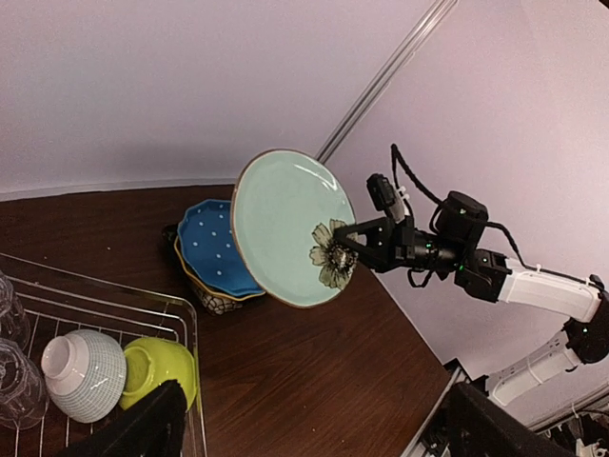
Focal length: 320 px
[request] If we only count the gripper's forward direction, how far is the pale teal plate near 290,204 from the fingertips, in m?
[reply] Something like 0.328 meters.
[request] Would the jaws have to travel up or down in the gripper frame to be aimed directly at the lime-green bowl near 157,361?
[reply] In the gripper's own frame, pointing straight at the lime-green bowl near 157,361 requires the gripper to move down.
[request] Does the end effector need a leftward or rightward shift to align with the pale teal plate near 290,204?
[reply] From what I can see, left.
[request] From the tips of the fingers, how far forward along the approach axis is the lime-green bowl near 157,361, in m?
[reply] 0.151 meters forward.
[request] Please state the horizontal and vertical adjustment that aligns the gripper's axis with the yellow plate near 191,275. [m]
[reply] The in-plane displacement from the gripper axis to the yellow plate near 191,275 amounts to 0.193 meters left and 0.160 meters down.
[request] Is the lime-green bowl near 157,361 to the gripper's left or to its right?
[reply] For the lime-green bowl near 157,361, it's left.
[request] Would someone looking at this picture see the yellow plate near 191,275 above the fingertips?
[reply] Yes.
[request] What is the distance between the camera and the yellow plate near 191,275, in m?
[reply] It's about 0.471 meters away.
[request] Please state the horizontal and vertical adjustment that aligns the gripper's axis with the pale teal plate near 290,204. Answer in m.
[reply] The gripper should go 0.033 meters left and 0.042 meters down.
